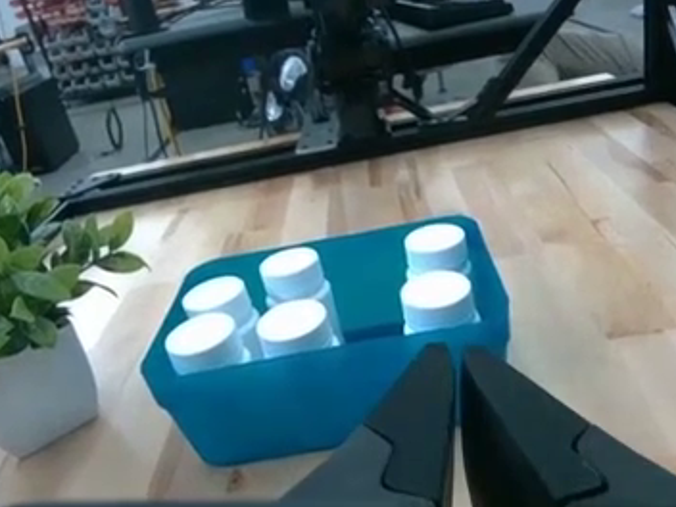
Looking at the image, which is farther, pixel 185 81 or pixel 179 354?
pixel 185 81

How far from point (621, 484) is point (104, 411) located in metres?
0.41

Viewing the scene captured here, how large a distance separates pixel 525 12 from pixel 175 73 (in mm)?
669

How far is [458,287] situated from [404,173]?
1.366 feet

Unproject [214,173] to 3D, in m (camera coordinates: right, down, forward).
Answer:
(-0.154, -0.100, 0.806)

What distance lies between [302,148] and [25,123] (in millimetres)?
3302

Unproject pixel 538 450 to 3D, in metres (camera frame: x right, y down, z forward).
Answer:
(0.022, 0.022, 0.066)

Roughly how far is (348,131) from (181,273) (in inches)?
11.35

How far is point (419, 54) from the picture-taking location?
115.9cm

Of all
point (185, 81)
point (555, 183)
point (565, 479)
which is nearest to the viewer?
point (565, 479)

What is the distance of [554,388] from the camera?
32.8 centimetres

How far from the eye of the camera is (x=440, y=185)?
65.5cm

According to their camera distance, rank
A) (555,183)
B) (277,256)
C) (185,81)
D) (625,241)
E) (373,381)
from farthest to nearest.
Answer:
(185,81) → (555,183) → (625,241) → (277,256) → (373,381)

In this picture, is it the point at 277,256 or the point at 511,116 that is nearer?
the point at 277,256

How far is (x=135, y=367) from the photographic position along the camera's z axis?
458mm

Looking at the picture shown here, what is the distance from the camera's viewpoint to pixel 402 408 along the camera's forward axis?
0.08 metres

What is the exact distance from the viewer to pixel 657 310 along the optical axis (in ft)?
1.19

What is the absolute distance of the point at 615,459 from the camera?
2.46 inches

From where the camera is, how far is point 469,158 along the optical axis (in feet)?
2.33

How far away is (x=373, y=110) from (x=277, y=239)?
0.728ft

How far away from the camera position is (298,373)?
0.30 meters

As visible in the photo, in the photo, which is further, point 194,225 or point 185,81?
point 185,81

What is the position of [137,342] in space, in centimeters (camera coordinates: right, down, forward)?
(-15.2, 6.9, 49.3)
